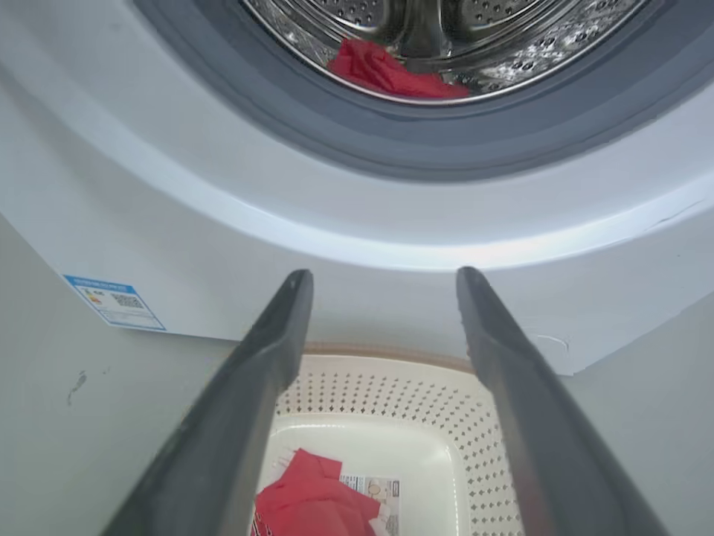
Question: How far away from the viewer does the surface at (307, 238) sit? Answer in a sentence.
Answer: The depth is 31.0 cm.

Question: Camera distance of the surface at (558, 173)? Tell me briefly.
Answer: Close to 23.9 cm.

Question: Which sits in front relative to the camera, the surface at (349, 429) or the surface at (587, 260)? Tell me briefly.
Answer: The surface at (587, 260).

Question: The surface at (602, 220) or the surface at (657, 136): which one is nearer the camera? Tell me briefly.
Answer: The surface at (657, 136).

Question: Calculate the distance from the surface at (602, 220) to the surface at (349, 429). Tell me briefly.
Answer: Best guess: 36.2 cm.

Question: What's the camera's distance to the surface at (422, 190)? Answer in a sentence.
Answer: It's 26.7 cm away.

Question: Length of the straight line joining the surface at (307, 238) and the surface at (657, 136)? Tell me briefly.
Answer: roughly 25.8 cm

